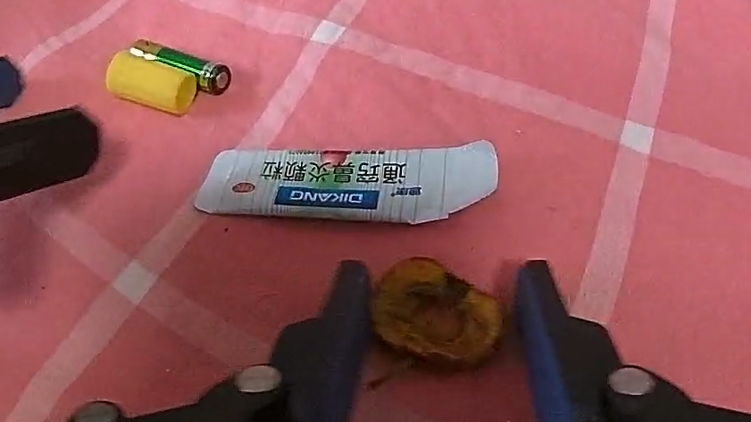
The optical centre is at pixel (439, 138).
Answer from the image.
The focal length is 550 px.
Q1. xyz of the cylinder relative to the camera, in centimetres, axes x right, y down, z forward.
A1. [-8.9, -1.7, 15.5]

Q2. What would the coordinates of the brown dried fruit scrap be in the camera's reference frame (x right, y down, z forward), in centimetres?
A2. [0.0, 3.8, 11.1]

